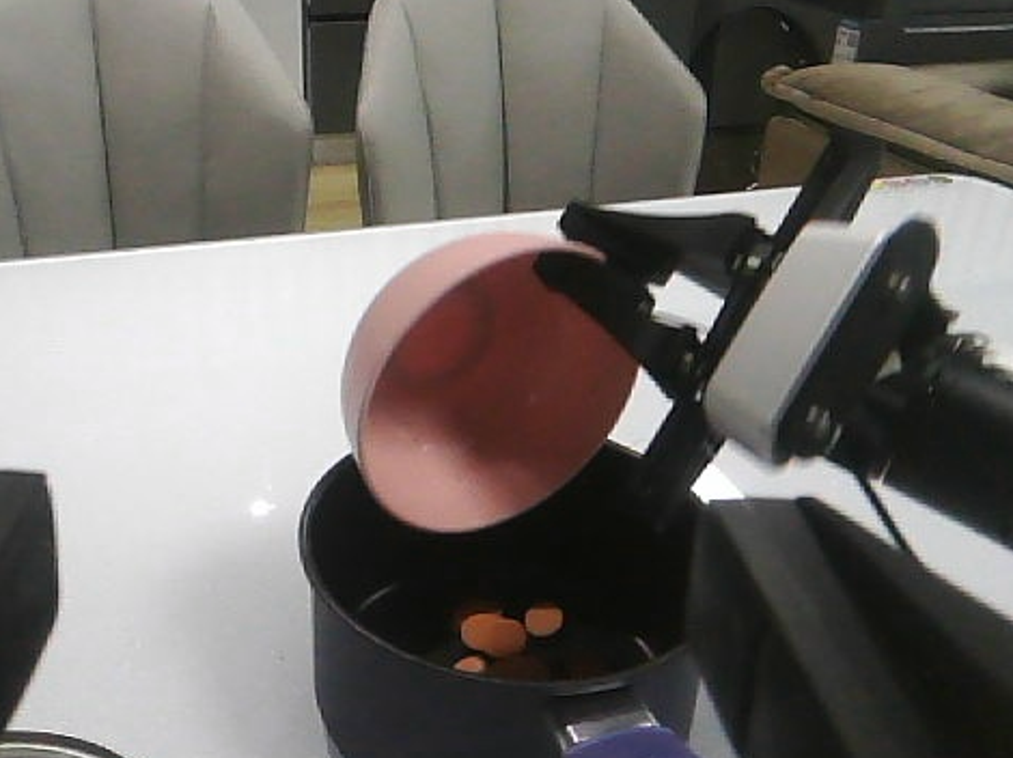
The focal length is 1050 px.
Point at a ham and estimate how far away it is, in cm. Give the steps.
Location: (503, 627)
Opposite edges: (462, 635), (526, 635)
Span in pixels = 526 - 462 = 64 px
Real span ≈ 2.9 cm
Distance = focal length × real span / span in pixels = 1050 × 2.9 / 64 = 47.6 cm
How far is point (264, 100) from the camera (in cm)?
129.6
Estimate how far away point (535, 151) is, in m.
1.456
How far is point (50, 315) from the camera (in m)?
0.791
